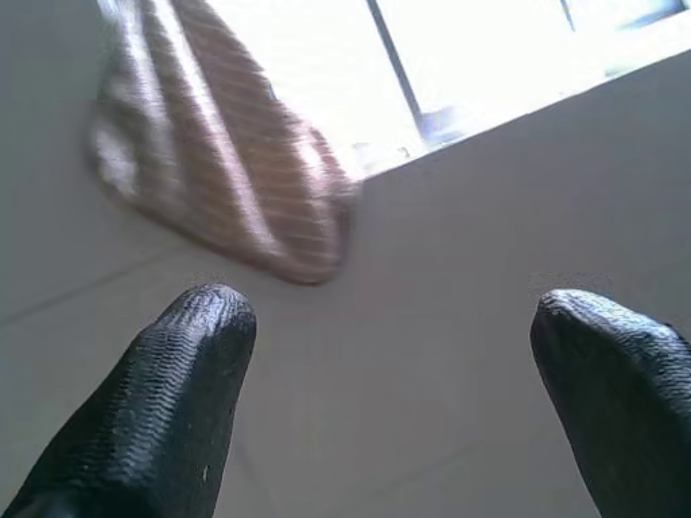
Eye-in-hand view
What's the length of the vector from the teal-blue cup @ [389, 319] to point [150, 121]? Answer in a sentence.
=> I can't see the teal-blue cup here.
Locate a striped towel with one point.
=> [214, 156]
